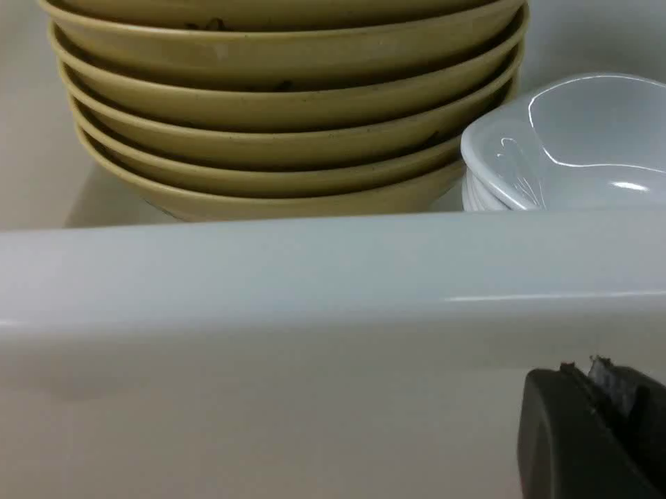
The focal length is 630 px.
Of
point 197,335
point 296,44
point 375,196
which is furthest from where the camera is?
point 375,196

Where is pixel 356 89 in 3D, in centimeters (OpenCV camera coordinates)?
(0.9, -5.7, 22.5)

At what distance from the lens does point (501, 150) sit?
22.7 cm

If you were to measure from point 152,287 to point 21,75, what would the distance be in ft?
0.91

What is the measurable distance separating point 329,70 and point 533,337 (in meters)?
0.13

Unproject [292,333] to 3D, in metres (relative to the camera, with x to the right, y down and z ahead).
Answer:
(-0.008, 0.016, 0.119)

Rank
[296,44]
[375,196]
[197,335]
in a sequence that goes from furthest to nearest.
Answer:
[375,196]
[296,44]
[197,335]

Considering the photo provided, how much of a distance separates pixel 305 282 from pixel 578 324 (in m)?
0.05

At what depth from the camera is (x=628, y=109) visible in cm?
26.2

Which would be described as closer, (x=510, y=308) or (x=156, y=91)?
(x=510, y=308)

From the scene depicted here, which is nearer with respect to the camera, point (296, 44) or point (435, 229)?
point (435, 229)

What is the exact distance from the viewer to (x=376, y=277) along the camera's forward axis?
0.405 feet

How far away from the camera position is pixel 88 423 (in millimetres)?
132

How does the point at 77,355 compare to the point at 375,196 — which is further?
the point at 375,196

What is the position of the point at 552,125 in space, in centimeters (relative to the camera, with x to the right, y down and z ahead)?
(8.9, -5.0, 25.3)

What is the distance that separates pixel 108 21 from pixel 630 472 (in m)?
0.21

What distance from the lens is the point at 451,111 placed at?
25.0 cm

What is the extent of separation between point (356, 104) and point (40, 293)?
0.458 feet

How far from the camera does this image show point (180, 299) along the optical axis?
120 millimetres

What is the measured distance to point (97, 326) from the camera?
0.12 metres

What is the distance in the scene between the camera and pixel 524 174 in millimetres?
231

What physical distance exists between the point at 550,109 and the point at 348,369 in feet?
0.58

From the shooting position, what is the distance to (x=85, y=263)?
0.418ft
